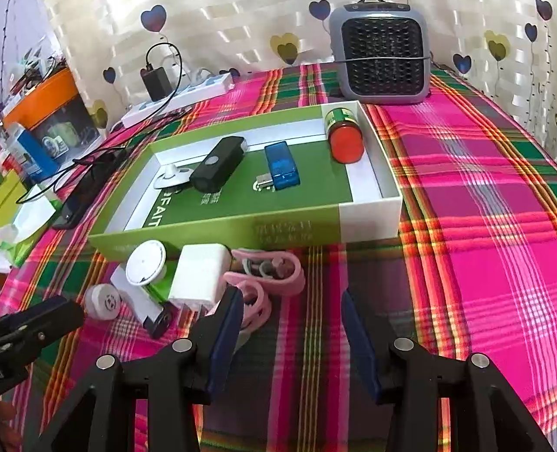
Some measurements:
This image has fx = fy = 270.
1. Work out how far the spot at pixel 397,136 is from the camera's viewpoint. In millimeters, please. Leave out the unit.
235
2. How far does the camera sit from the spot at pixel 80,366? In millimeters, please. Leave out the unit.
142
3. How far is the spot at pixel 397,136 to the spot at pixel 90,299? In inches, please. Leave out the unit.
12
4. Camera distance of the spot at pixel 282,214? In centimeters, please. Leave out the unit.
15
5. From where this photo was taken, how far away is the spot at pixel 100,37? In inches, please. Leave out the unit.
16
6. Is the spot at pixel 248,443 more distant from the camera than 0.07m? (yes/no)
Yes.
